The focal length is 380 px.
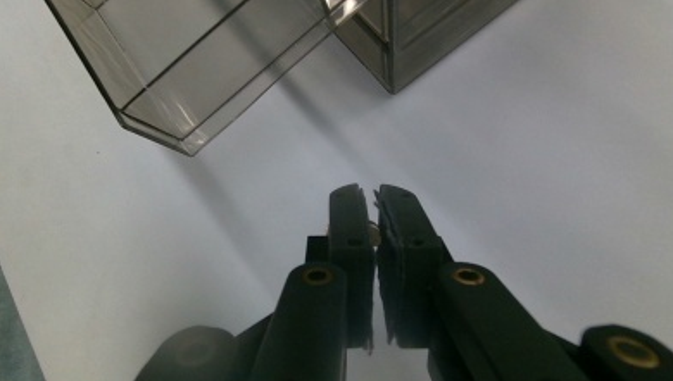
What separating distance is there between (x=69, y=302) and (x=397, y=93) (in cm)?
19.8

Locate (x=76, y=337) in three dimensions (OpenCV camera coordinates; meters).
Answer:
(-0.131, 0.074, 0.187)

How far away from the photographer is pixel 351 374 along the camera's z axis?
160 mm

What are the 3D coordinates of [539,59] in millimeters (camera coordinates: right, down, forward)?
(95, -61, 175)

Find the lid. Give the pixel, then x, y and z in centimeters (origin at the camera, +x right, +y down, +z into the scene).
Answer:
[195, 64], at (-3.8, -3.4, 10.2)

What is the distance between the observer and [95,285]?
19.1cm

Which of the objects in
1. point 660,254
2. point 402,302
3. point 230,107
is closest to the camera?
point 402,302

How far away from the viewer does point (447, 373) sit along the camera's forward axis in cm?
6.8

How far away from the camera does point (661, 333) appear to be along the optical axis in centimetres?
14.4

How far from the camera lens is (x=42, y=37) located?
0.234m

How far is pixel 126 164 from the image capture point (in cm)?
20.3

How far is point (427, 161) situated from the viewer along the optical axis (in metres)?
0.174

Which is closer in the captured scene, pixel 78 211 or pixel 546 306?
pixel 546 306

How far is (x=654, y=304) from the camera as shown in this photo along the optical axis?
14.6 cm

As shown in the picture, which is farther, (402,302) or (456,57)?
(456,57)

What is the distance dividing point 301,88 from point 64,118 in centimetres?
14.3

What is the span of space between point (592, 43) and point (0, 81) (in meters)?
0.333

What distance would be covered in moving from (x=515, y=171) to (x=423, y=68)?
0.063 metres
